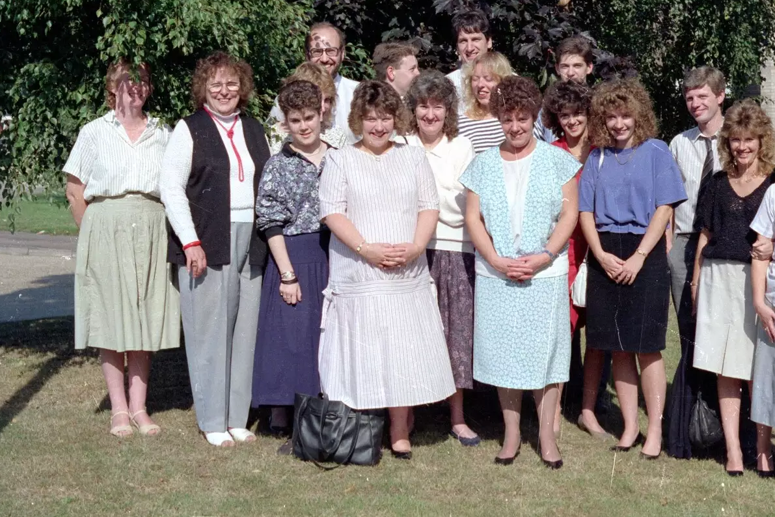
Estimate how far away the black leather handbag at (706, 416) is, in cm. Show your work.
Endpoints: (699, 391), (710, 448)
Actual size: about 28.9 cm
Size in pixels = sqrt((710 - 699)^2 + (448 - 391)^2) = 58 px
Focal length: about 1110 px
Distance from the camera = focal length * actual size / size in pixels = 1110 * 28.9 / 58 = 553.1 cm
